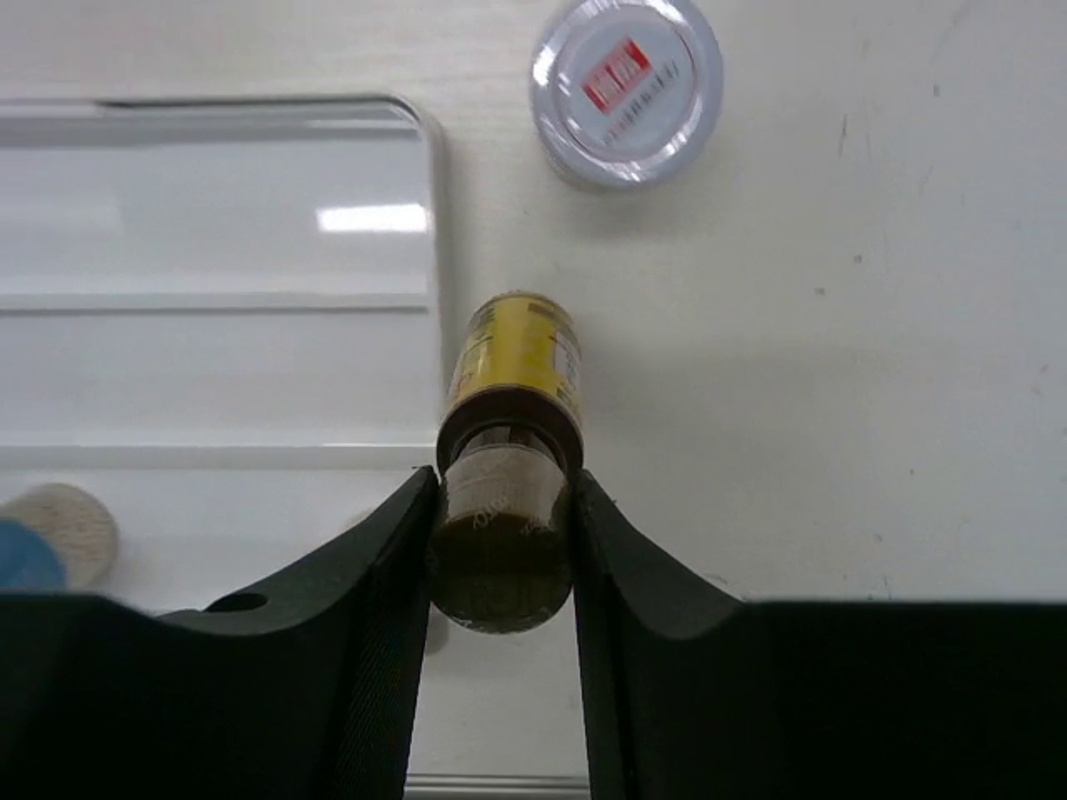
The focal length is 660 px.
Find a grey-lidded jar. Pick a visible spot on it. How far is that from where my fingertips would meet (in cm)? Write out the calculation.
Where the fingertips would meet: at (506, 482), depth ~ 14.9 cm
Grey-lidded jar: at (627, 70), depth ~ 20.3 cm
Forward = object depth - fingertip depth = 20.3 - 14.9 = 5.4 cm
Right of the fingertips ~ 3.6 cm
Down from the fingertips ~ -12.3 cm
Straight-line distance = sqrt(forward**2 + right**2 + down**2) = sqrt(5.4**2 + 3.6**2 + (-12.3)**2) = 13.9 cm
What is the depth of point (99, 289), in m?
0.32
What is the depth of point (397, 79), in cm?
29.1
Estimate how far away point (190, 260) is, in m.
0.31
